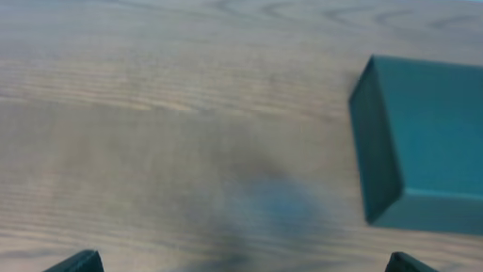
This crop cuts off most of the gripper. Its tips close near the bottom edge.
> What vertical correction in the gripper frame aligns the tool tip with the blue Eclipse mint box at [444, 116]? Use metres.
0.022 metres down.
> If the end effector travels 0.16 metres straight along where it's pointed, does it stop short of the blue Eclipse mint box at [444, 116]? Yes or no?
Yes.
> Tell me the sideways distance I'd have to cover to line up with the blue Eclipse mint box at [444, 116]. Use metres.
0.202 metres to the right.
